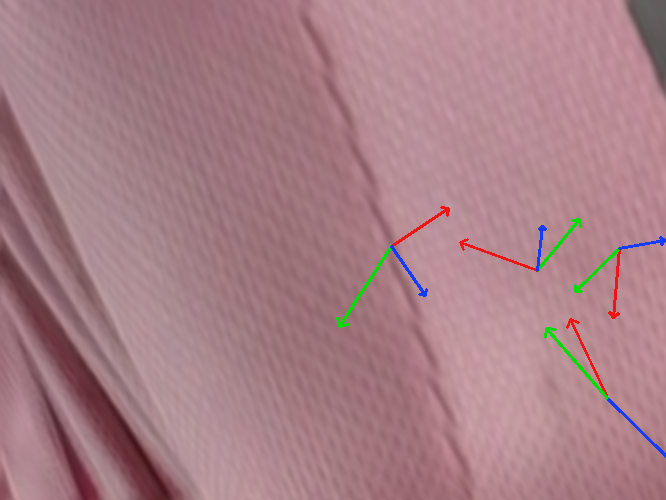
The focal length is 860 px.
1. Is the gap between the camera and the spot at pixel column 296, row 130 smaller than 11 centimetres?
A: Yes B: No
A
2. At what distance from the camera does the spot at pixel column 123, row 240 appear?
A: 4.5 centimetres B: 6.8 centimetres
B
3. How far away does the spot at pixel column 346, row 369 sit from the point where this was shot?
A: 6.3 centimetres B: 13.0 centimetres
A
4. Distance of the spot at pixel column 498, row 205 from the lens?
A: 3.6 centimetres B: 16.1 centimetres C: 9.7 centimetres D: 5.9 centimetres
D
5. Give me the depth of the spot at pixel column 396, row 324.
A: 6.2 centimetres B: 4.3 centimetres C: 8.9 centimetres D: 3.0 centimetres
A
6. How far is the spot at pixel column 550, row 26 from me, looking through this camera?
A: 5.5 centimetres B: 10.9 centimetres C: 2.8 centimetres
A
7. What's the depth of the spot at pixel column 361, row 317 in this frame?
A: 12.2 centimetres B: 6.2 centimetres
B
